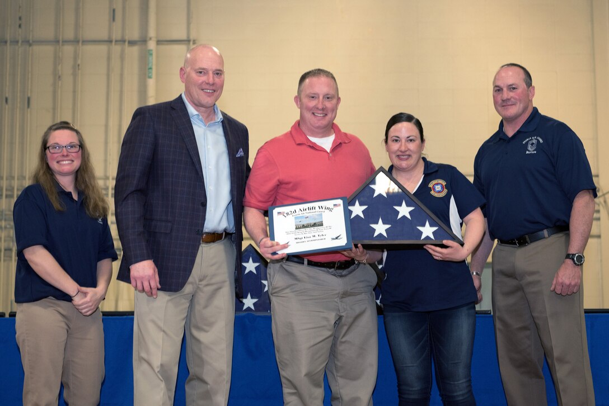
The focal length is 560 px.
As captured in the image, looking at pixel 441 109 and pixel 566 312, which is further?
pixel 441 109

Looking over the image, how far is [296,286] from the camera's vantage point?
2.47 m

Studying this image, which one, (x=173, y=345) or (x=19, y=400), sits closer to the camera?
(x=173, y=345)

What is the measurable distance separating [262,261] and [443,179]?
1488 millimetres

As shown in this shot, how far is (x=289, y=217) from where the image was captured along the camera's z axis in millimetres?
2369

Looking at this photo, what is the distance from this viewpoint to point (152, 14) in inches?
267

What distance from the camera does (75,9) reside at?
6930 mm

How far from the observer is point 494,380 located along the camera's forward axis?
2934 mm

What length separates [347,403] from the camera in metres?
2.48

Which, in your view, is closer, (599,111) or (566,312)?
(566,312)

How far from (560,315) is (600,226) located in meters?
4.68

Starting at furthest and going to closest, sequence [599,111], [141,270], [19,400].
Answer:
1. [599,111]
2. [19,400]
3. [141,270]

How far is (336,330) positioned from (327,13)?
5.18 meters

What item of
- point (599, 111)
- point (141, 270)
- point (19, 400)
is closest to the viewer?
point (141, 270)

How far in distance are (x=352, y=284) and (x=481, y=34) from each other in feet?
17.1

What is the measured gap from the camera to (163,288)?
7.80 ft

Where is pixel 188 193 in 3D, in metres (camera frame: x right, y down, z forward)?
(-0.50, -0.04, 2.43)

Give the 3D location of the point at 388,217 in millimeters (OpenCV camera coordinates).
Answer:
(369, 63, 2445)

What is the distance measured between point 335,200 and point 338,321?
575mm

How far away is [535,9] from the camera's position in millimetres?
6727

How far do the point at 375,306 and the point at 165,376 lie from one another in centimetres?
99

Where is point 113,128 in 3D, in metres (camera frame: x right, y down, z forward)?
(-2.35, -0.91, 6.87)

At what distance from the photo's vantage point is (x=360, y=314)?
8.30 ft
